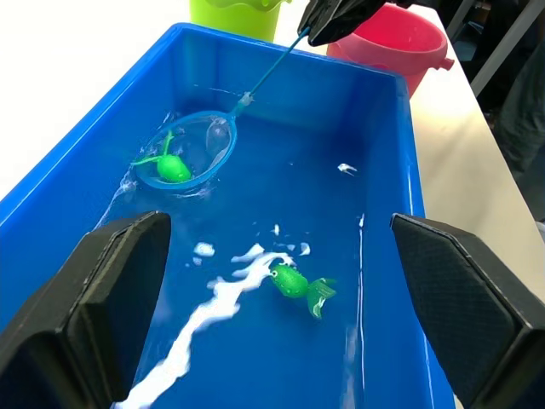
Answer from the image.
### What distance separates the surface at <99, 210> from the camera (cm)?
19.3 centimeters.

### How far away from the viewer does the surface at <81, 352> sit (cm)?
5.6 centimeters.

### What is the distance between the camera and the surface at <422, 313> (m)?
0.082 meters.

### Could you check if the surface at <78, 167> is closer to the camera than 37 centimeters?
Yep.

